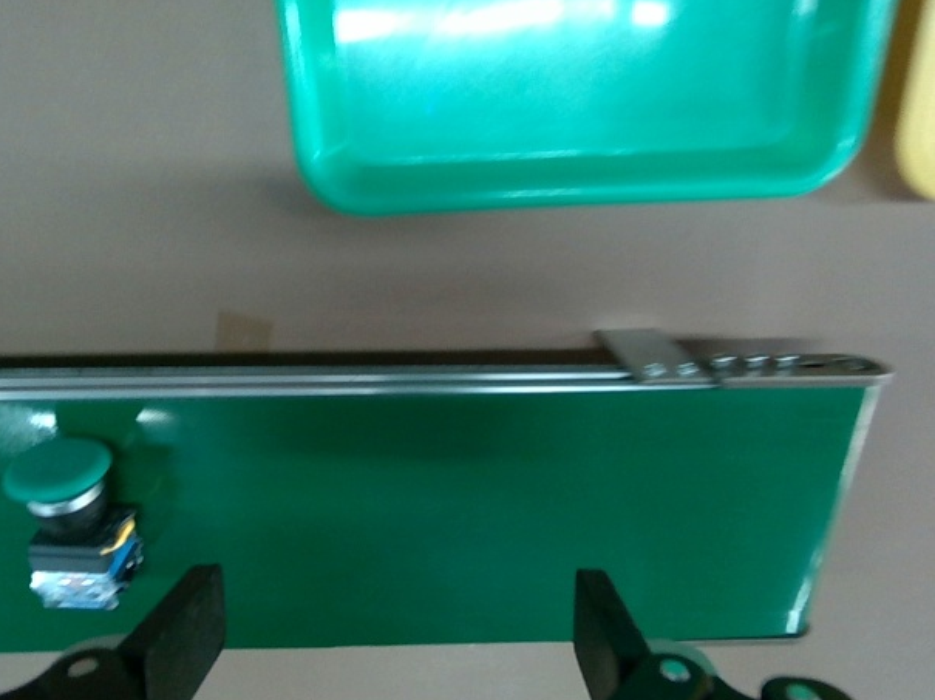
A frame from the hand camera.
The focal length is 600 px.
(1) In a left-to-right mirrored copy of this picture, which half holds the green-capped button at 57,468: right or left?
A. left B. right
Solution: B
(2) To measure how far the green-capped button at 57,468 is from the gripper, holding the tape's zero end at the green-capped button at 57,468, which way would the tape run as seen from the camera, right or left?
A. left B. right
Solution: B
